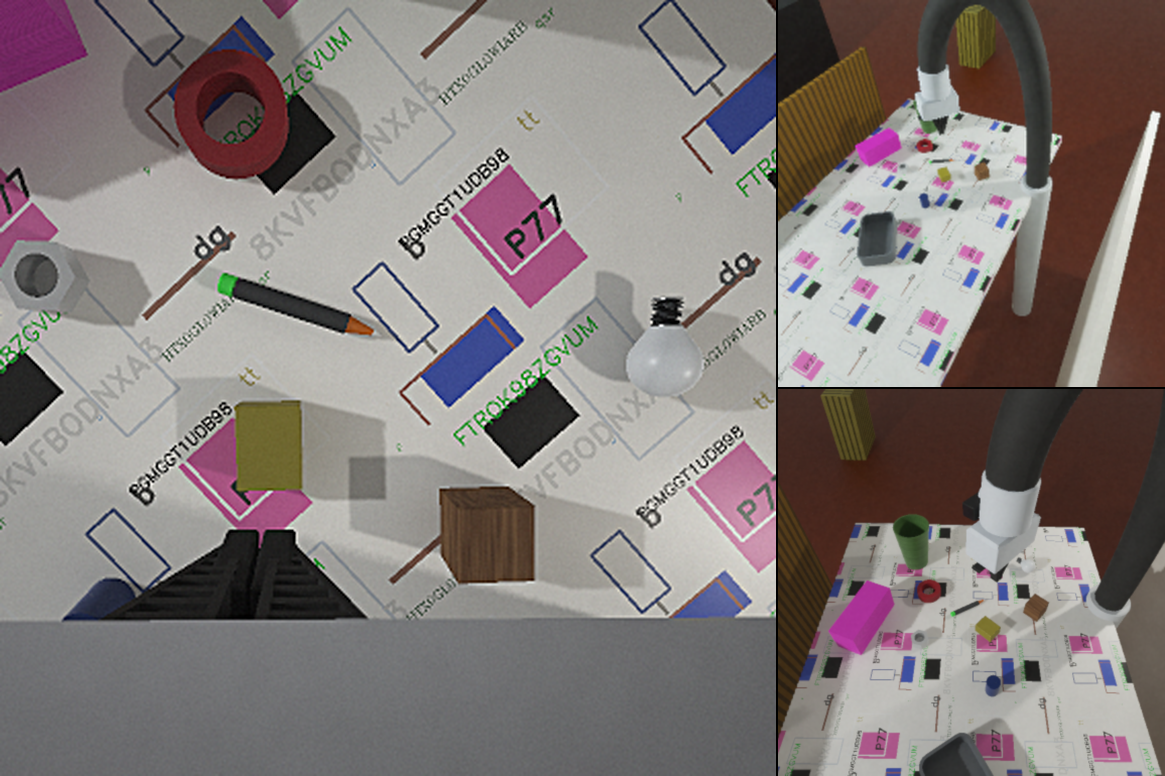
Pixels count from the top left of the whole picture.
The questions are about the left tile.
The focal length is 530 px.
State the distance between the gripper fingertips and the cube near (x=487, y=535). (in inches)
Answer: 6.4 inches
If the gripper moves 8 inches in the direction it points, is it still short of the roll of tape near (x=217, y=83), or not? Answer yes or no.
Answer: No
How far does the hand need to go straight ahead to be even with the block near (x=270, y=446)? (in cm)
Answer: 14.0 centimeters
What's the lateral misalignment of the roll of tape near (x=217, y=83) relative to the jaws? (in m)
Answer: 0.032 meters to the left
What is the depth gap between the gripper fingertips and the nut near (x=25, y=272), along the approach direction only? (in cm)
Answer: 15.7 centimeters
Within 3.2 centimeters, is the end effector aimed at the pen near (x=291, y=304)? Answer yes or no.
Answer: No
